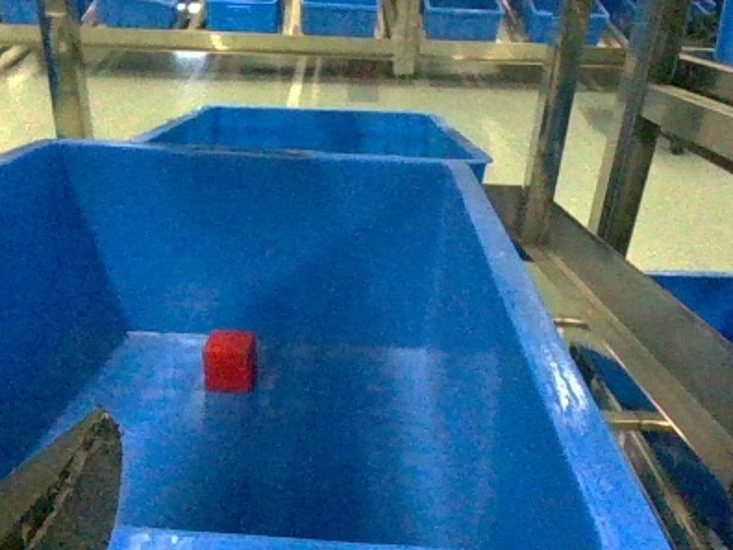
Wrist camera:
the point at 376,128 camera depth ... 40.3 inches
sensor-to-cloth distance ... not visible
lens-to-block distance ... 21.9 inches
